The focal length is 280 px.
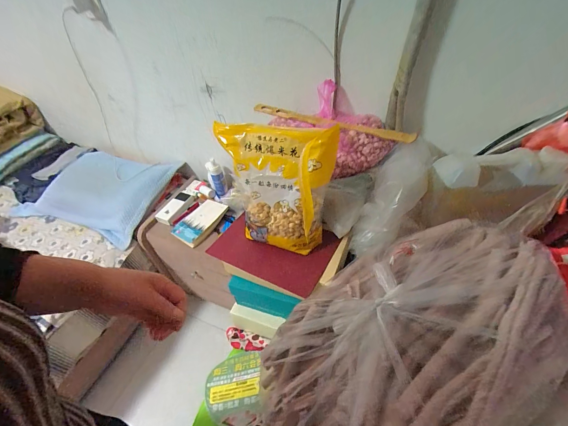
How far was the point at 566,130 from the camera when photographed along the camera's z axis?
54.2cm

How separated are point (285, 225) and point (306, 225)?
0.057 meters

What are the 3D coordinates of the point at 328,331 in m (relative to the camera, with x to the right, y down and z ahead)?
(0.083, 0.222, 0.527)

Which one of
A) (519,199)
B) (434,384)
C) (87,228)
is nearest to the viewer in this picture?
(434,384)

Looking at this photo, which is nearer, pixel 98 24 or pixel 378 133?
pixel 378 133

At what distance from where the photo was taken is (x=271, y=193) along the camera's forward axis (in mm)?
635

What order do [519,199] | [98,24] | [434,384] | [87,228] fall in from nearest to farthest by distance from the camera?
[434,384], [519,199], [98,24], [87,228]

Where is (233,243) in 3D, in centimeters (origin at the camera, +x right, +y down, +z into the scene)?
(-13.7, 8.3, 75.8)

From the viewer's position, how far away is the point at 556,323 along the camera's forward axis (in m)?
0.430

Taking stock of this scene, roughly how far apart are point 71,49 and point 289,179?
42.92 inches

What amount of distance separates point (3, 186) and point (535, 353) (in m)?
1.926

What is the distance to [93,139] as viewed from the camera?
1.439 meters

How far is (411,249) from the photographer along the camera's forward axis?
568 millimetres

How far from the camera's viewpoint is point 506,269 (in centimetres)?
46.6

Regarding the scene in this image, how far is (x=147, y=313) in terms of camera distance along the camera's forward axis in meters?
0.388

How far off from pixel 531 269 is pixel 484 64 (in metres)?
0.471

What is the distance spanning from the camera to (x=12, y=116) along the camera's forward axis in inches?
53.97

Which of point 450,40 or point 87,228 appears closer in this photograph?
point 450,40

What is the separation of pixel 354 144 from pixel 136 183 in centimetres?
95.1

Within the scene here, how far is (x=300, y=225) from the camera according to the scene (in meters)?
0.656

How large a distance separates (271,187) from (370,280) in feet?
0.954

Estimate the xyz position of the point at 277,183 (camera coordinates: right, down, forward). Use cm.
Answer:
(-1.4, -6.5, 62.1)

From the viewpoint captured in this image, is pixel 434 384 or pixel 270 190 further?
pixel 270 190
